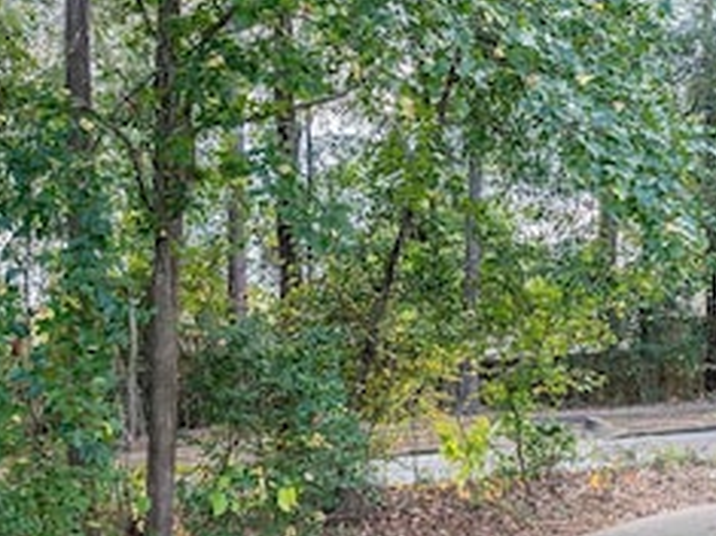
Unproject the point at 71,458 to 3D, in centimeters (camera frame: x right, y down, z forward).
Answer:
(-136, 91, 573)

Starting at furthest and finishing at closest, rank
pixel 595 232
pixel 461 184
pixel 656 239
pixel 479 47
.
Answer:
pixel 595 232 → pixel 461 184 → pixel 656 239 → pixel 479 47

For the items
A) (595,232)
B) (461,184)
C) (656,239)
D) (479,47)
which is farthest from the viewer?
(595,232)

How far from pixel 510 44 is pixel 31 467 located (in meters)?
2.74

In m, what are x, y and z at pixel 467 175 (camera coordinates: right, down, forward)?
(0.75, -0.62, 8.22)

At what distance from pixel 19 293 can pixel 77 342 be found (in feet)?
1.54

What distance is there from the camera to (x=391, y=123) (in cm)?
753

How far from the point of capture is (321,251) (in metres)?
6.00

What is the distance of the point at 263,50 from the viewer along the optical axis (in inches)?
231

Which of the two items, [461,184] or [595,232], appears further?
[595,232]

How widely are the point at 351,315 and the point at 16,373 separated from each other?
302 cm

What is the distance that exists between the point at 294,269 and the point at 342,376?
181 cm

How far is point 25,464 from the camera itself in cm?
530

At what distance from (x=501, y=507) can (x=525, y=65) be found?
15.0ft

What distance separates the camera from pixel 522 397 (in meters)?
8.59

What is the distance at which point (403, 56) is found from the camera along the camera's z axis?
6.11 meters

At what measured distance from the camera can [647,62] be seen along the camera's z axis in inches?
307

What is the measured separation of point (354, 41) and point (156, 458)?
92.2 inches

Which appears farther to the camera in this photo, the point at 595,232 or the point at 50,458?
the point at 595,232

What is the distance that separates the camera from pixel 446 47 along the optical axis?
5.29 m

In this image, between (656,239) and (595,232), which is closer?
(656,239)

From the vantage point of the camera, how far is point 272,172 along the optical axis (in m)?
5.88

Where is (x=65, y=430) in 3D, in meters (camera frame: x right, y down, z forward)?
(-1.28, 0.72, 5.31)
